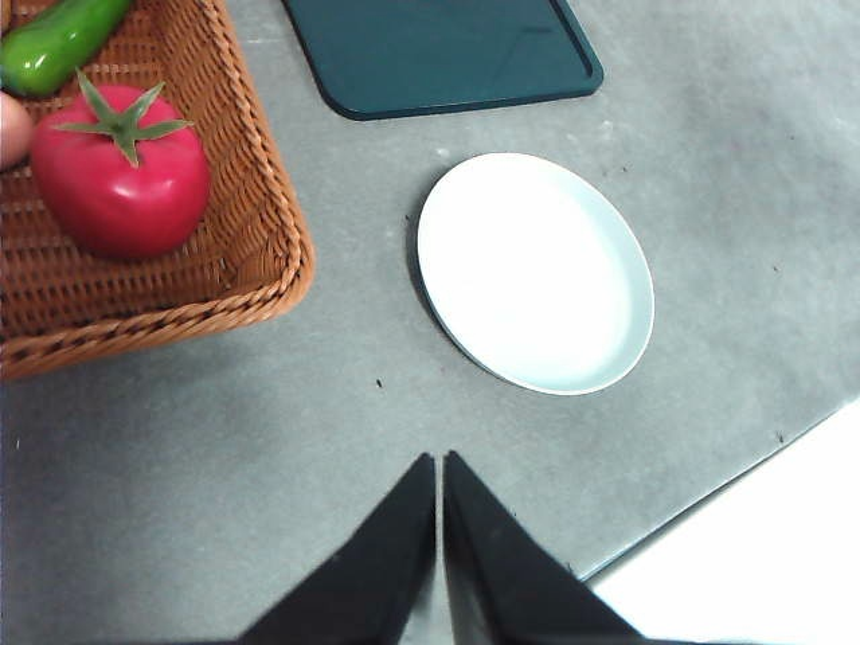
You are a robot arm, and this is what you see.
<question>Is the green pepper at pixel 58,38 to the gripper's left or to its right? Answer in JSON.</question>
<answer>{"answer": "left"}</answer>
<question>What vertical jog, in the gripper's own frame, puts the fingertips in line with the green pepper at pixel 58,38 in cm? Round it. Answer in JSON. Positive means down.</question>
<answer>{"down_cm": -10}</answer>
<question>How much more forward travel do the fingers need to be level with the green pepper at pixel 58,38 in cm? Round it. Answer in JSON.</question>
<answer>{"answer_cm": 26}</answer>
